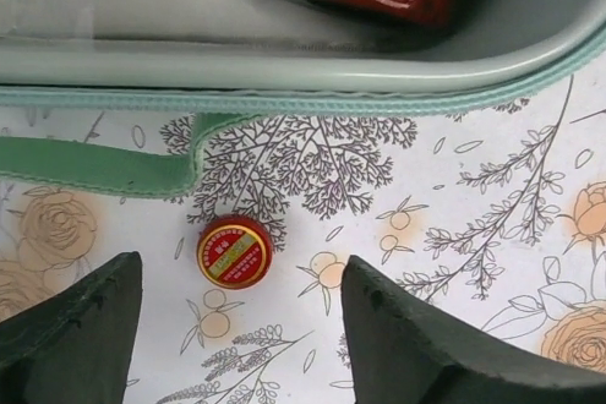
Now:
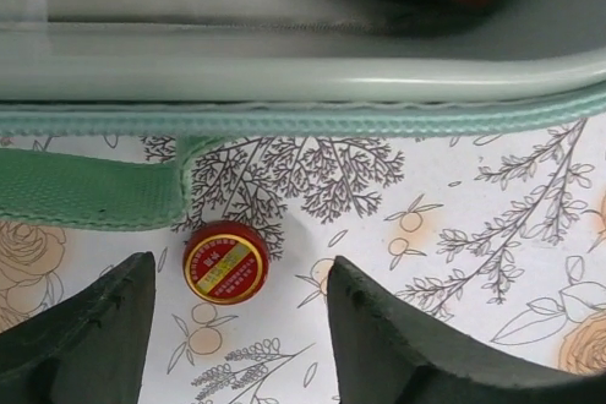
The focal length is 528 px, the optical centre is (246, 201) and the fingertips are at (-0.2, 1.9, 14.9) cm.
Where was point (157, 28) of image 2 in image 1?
[182, 45]
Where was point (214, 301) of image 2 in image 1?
[223, 286]
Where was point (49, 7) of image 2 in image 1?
[95, 27]
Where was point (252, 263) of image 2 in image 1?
[257, 252]
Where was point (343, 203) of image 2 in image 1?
[339, 202]
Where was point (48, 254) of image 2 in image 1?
[80, 240]
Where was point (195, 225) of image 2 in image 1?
[208, 218]
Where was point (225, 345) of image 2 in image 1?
[233, 330]
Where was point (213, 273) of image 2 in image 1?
[223, 260]
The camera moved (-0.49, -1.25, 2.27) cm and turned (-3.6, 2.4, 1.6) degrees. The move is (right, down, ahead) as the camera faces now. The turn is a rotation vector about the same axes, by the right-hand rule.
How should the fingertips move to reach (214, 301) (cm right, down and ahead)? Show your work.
Match in image 1: (223, 286)
Lens distortion: small
With the camera's turn undone = (223, 286) rotated by (3.6, -2.4, -1.6) degrees = (203, 253)
Shift in y = 253 - 301 = -48 px
Pixels from centre = 253 - 201 = 52 px
Depth = (focal length * move down - pixels from centre * move ahead) / shift = (528 * (-1.25) - 52 * 2.27) / (-48) = (-660 - 118.04) / (-48) = -778.04 / (-48) = 16.2 cm
Right of the camera = (x - centre x) * depth / focal length = (214 - 246) * 16.2 / 528 = -1.0 cm
Down from the camera = (y - centre y) * depth / focal length = (301 - 201) * 16.2 / 528 = 3.1 cm
Offset = (right, down, depth) - fingertips = (-1.0, 3.1, 16.2) - (-0.2, 1.9, 14.9) = (-0.8, 1.2, 1.3) cm
If I closed now, would that point be between the fingertips? maybe
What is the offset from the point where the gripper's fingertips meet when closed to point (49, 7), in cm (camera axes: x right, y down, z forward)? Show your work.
Match in image 1: (95, 27)
Lens distortion: small
With the camera's turn undone = (95, 27) rotated by (3.6, -2.4, -1.6) degrees = (61, -8)
Shift in y = -8 - 7 = -15 px
Pixels from centre = -8 - 201 = -209 px
Depth = (focal length * move down - pixels from centre * move ahead) / shift = (528 * (-1.25) - (-209) * 2.27) / (-15) = (-660 - (-474.43)) / (-15) = -185.57 / (-15) = 12.4 cm
Right of the camera = (x - centre x) * depth / focal length = (49 - 246) * 12.4 / 528 = -4.6 cm
Down from the camera = (y - centre y) * depth / focal length = (7 - 201) * 12.4 / 528 = -4.6 cm
Offset = (right, down, depth) - fingertips = (-4.6, -4.6, 12.4) - (-0.2, 1.9, 14.9) = (-4.4, -6.5, -2.5) cm
If I closed now, would that point be between the fingertips? no
